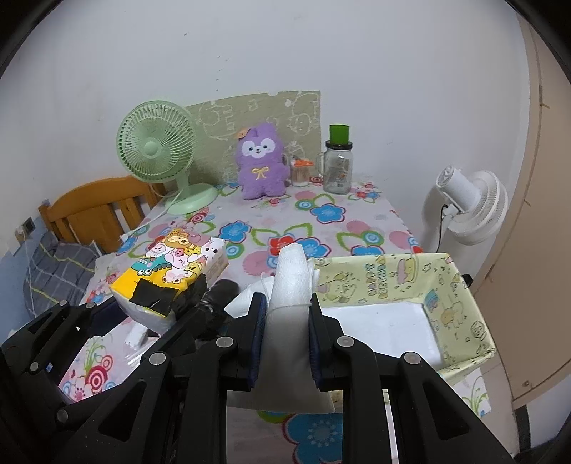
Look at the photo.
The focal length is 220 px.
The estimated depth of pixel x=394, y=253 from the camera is 15 inches.
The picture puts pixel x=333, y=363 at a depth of 3 inches.
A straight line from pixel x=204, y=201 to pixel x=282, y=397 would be 23 inches long.
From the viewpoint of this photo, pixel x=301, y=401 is 3 inches away.
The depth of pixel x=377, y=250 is 16 inches.
